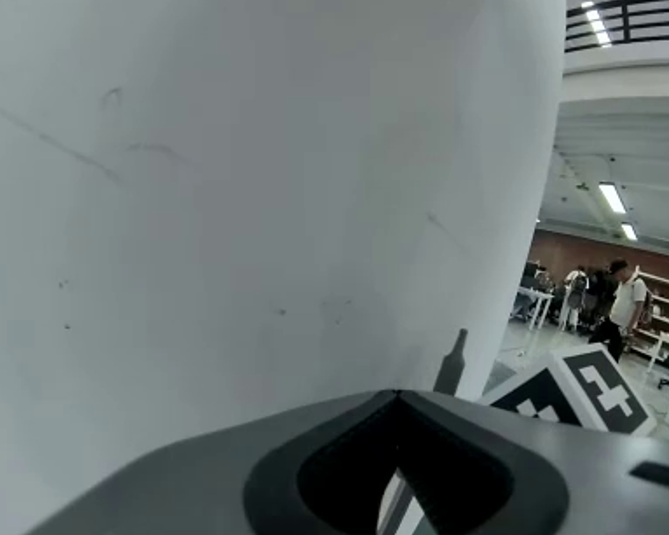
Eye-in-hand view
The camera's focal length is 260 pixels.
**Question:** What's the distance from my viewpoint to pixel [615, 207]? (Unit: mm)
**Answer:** 2369 millimetres

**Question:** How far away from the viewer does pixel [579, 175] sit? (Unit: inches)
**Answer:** 111.1 inches

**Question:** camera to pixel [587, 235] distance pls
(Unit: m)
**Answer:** 4.022 metres

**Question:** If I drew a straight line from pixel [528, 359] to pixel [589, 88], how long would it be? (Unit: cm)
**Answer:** 305.2 centimetres

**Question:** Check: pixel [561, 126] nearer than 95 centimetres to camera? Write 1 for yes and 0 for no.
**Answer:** 0

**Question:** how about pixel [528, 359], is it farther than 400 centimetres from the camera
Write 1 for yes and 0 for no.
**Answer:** 0

